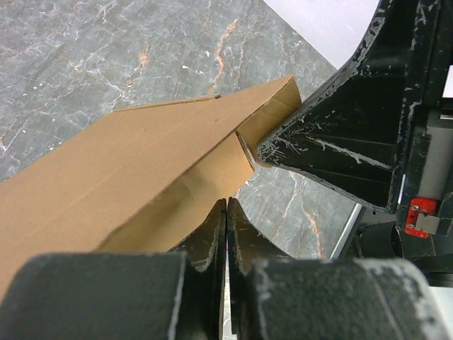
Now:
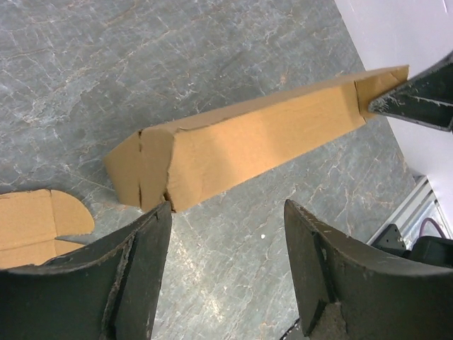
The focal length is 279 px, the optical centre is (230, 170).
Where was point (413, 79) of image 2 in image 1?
moved
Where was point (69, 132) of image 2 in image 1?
out of view
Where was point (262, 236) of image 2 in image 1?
hidden
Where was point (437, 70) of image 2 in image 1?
moved
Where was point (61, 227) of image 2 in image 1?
out of view
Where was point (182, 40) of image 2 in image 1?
out of view
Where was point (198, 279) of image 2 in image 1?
out of view
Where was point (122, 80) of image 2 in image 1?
out of view
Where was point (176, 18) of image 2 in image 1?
out of view
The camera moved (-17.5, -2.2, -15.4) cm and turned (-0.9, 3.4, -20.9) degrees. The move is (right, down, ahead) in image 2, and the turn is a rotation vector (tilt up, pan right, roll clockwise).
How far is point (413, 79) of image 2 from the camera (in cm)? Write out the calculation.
Match in image 1: it moved, so can't triangulate
Depth by eye ≈ 27.5 cm
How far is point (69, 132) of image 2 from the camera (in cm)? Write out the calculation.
Match in image 1: out of view, so can't triangulate
Depth by eye ≈ 33.2 cm
